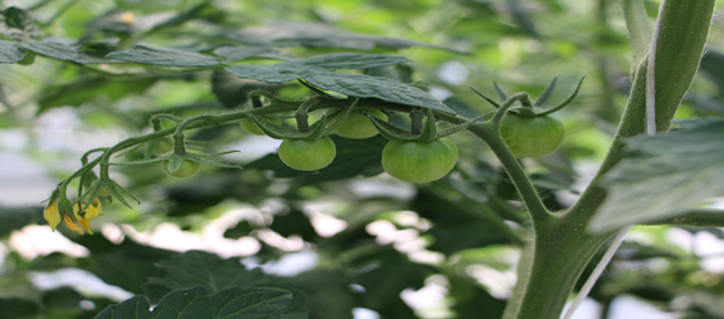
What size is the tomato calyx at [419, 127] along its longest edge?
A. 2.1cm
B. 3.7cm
B.
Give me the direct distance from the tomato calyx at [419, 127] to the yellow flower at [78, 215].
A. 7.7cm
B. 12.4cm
B.
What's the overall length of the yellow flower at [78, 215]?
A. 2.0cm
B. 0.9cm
A.
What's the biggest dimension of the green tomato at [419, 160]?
2.4cm
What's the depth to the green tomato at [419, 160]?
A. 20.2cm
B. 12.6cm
A.
